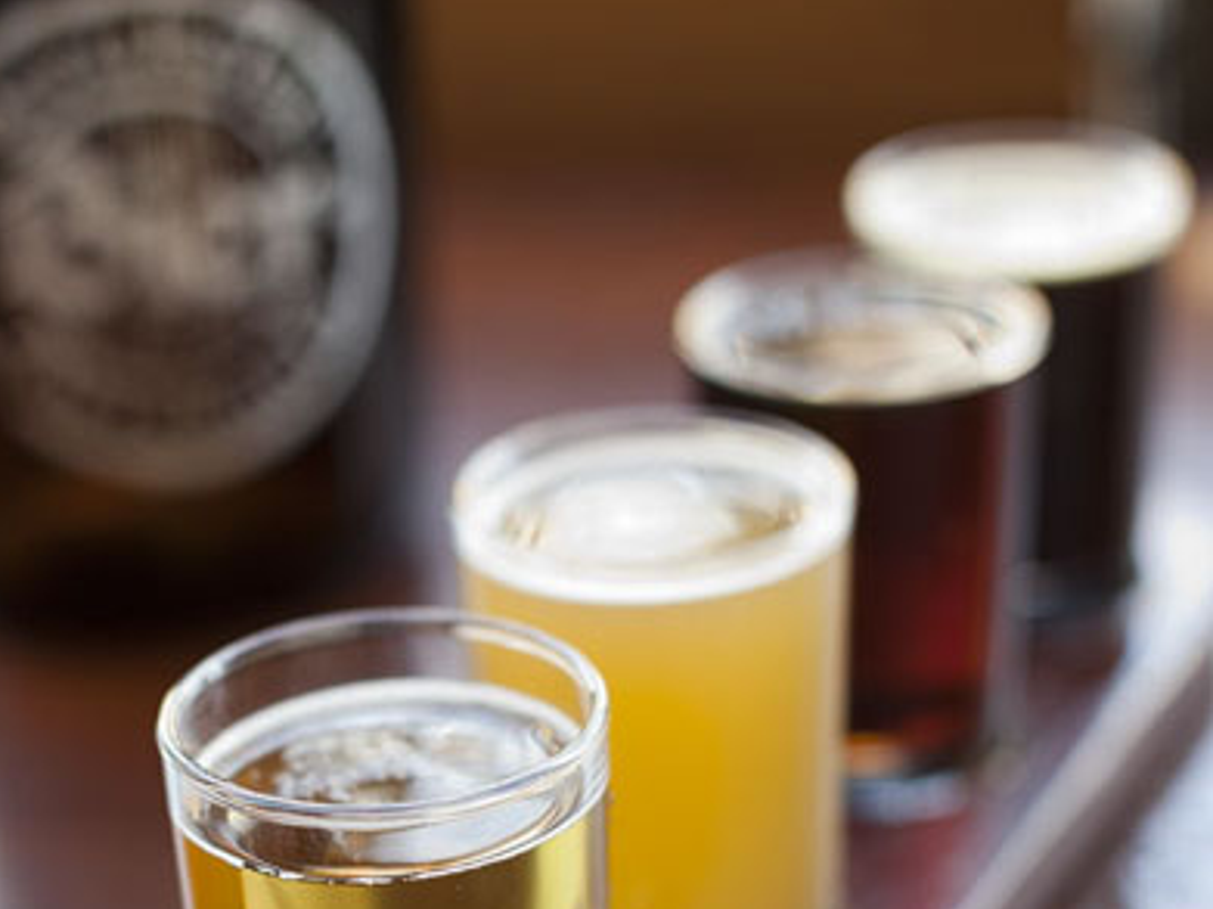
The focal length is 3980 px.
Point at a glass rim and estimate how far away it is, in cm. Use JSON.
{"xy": [373, 631], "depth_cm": 54.9}
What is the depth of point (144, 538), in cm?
73.4
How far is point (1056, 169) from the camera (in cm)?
70.7
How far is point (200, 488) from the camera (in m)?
0.719
